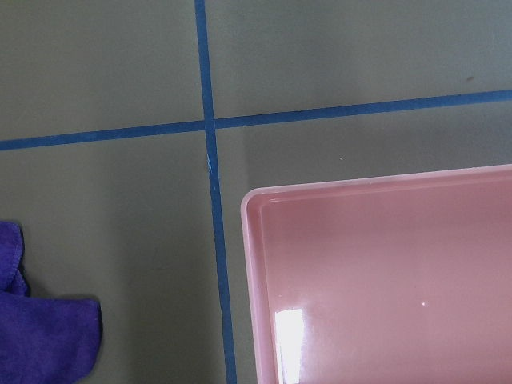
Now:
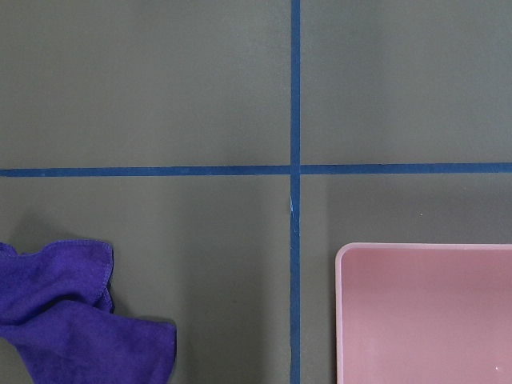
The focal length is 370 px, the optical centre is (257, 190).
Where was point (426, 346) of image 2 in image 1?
[354, 290]
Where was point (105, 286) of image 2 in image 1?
[16, 268]
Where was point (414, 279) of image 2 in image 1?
[338, 225]
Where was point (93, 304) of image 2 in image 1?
[4, 289]
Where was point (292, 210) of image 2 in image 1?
[210, 167]
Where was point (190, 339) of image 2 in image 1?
[116, 313]
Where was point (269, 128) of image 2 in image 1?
[178, 82]
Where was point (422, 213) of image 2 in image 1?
[341, 157]
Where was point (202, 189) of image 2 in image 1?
[112, 154]
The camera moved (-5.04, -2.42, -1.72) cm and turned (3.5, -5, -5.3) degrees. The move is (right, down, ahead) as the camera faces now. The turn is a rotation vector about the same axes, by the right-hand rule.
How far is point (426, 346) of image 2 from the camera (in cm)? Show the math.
Same point in image 1: (354, 290)
Lens distortion: small
Corrected for the turn = (354, 290) rotated by (-3.5, 5, 5.3) degrees = (380, 328)
Shift in x = 380 − 426 = -46 px
Pixels from centre = 380 − 257 = 123 px
Depth = (focal length × move right − pixels from centre × move ahead) ÷ shift = (370 × (-5.04) − 123 × (-1.72)) ÷ (-46) = (-1864.8 − (-211.56)) ÷ (-46) = -1653.24 ÷ (-46) = 35.9 cm
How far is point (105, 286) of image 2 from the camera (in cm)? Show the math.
Same point in image 1: (16, 268)
Lens distortion: small
Corrected for the turn = (16, 268) rotated by (-3.5, 5, 5.3) degrees = (50, 267)
Shift in x = 50 − 105 = -55 px
Pixels from centre = 50 − 257 = -207 px
Depth = (focal length × move right − pixels from centre × move ahead) ÷ shift = (370 × (-5.04) − (-207) × (-1.72)) ÷ (-55) = (-1864.8 − 356.04) ÷ (-55) = -2220.84 ÷ (-55) = 40.4 cm
